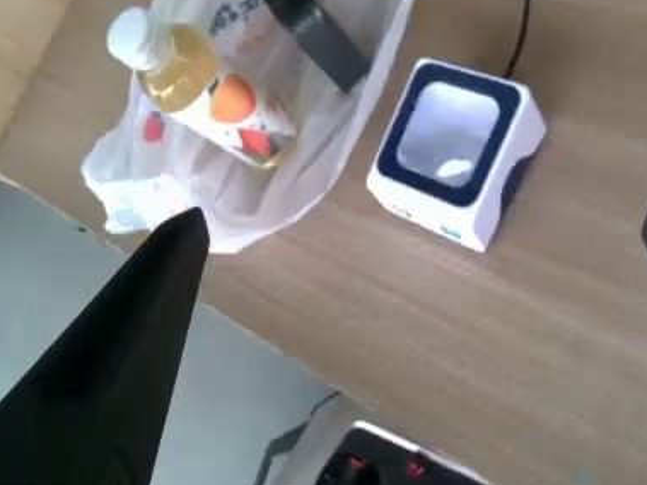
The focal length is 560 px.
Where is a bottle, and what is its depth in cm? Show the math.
Location: (198, 91)
Opposite edges: (173, 117), (222, 62)
Apparent span = √((222 - 173)² + (117 - 62)²) = 74 px
Real span ≈ 5.8 cm
Depth = focal length · real span / apparent span = 560 · 5.8 / 74 = 43.9 cm
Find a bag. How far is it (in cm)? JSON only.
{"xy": [157, 171], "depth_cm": 48.0}
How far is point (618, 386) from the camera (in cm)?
37.2
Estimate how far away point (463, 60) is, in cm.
48.2
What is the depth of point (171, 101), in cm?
42.6
